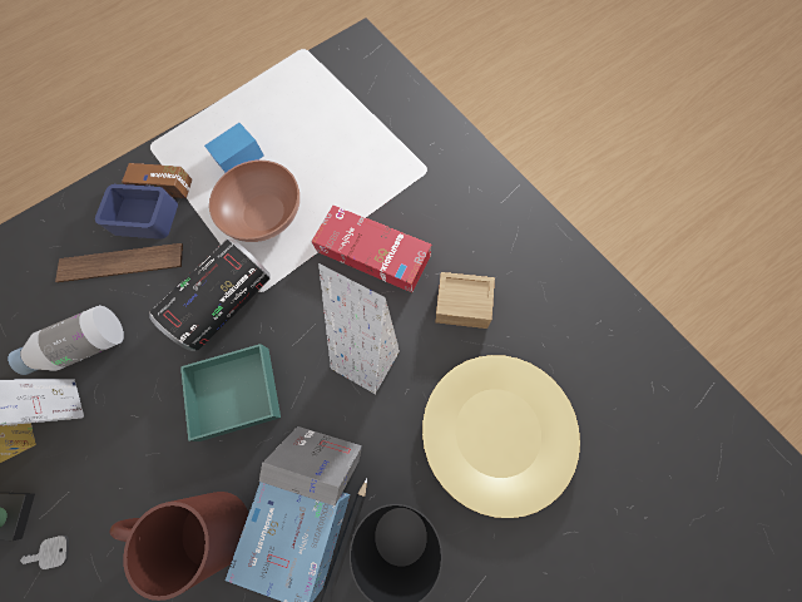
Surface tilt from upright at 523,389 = 65 degrees
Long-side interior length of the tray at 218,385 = 0.09m
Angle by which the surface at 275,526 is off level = 0 degrees
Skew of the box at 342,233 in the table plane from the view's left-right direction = 26 degrees
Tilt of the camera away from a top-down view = 19 degrees
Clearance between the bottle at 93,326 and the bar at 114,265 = 0.05m
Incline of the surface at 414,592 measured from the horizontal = 83 degrees
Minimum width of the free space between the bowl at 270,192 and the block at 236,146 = 0.02m
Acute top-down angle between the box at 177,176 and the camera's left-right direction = 6 degrees
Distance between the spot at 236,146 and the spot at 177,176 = 0.08m
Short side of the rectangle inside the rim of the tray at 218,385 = 0.08m
